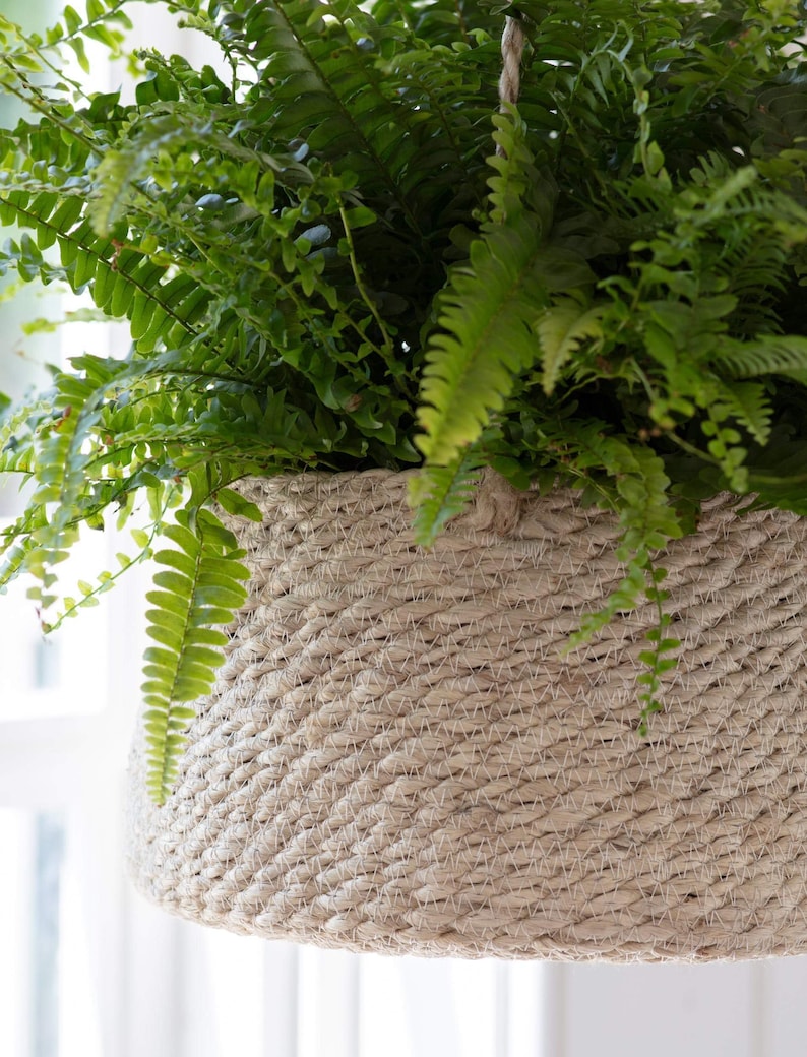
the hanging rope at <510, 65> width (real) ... 0.7 cm.
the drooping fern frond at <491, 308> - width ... 3.0 cm.
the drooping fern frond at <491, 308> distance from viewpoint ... 51.6 cm.
